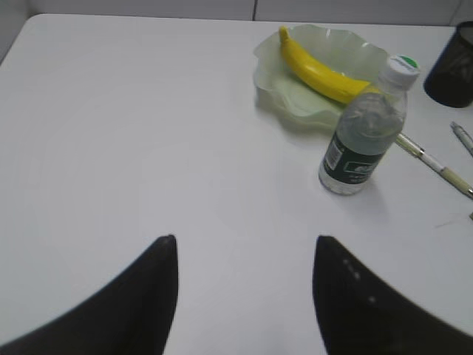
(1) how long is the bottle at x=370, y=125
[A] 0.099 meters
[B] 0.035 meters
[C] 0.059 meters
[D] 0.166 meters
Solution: D
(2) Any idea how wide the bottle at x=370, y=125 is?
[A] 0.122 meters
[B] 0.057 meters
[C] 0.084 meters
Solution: B
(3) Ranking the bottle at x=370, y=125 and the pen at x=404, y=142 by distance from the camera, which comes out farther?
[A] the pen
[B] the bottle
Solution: A
